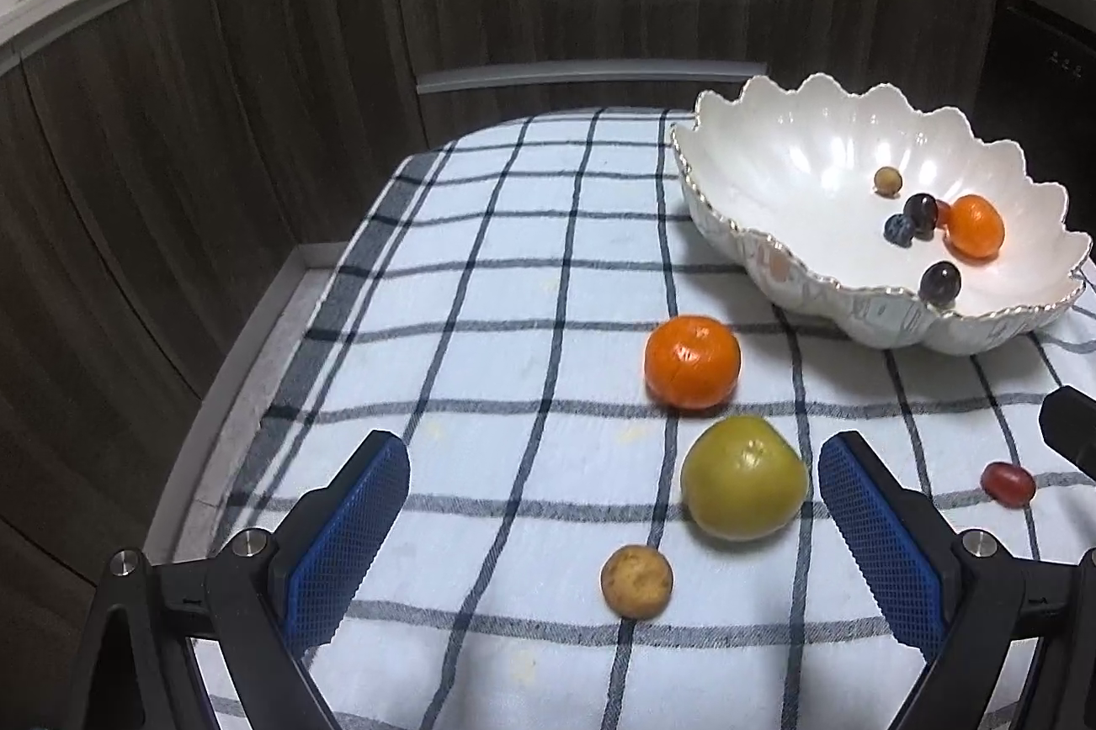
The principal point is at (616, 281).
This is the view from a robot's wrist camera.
What is the position of the tangerine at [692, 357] in inches, measured from the camera along the axes x right, y up, z backward? (1.3, -1.1, -8.7)
